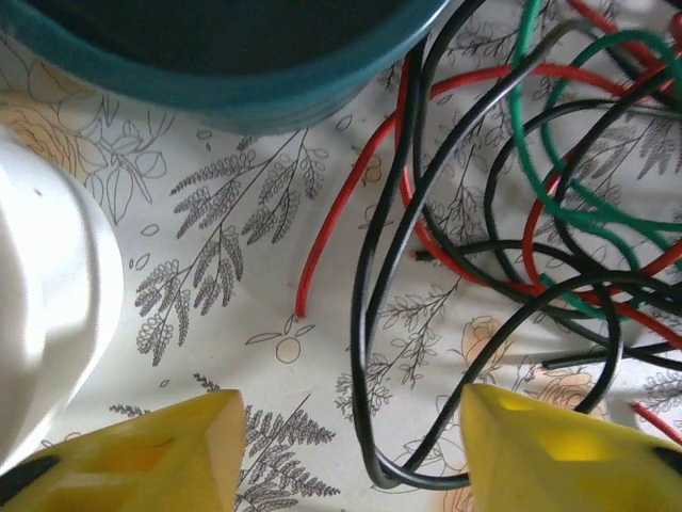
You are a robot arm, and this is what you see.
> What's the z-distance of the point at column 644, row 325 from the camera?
0.143 m
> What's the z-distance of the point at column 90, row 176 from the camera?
0.128 m
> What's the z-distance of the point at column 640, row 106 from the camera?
0.140 m
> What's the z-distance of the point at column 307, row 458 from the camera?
0.136 m
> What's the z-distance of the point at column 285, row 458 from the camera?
0.136 m
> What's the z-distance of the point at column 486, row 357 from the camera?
0.136 m
